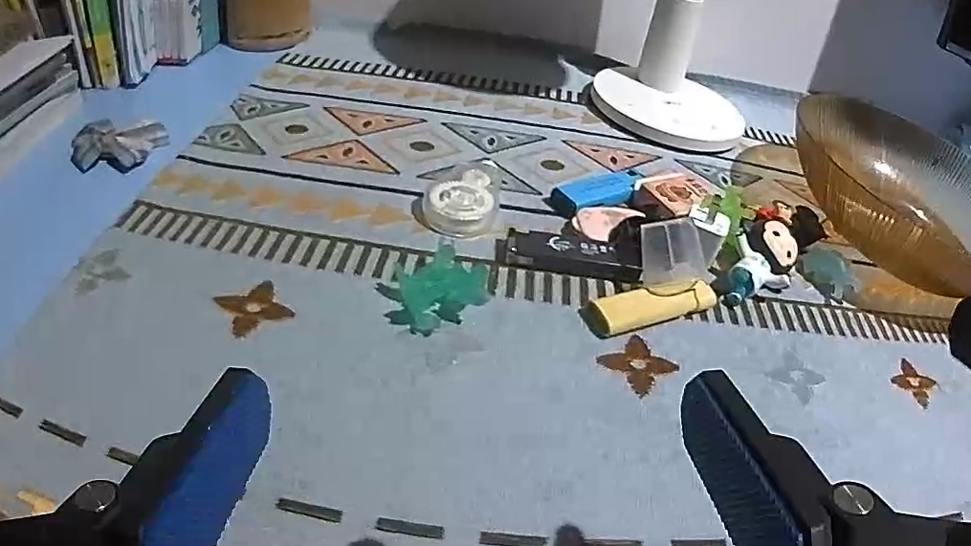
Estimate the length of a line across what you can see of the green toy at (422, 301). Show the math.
True size ≈ 5.5 cm
Edge pixels: (391, 322), (478, 265)
Apparent size = sqrt((478 - 391)^2 + (322 - 265)^2) = 104 px
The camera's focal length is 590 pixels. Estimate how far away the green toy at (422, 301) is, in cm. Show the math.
Distance from the camera = focal length * true size / apparent size = 590 * 5.5 / 104 = 31.2 cm
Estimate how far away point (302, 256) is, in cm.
32.3
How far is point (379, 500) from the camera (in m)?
0.212
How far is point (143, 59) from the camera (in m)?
0.474
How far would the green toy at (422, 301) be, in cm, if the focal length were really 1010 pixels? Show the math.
Distance from the camera = focal length * true size / apparent size = 1010 * 5.5 / 104 = 53.4 cm
